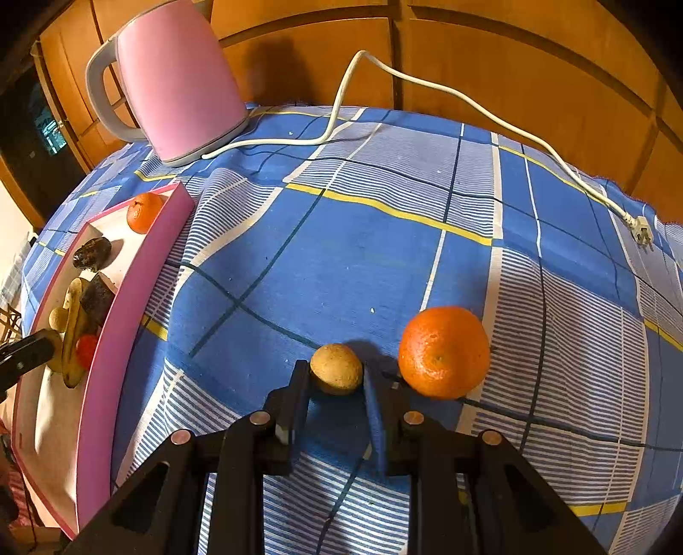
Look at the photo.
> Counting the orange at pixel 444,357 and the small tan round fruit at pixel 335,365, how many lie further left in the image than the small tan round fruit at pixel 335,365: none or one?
none
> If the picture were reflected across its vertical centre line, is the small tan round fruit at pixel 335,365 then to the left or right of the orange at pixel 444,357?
right
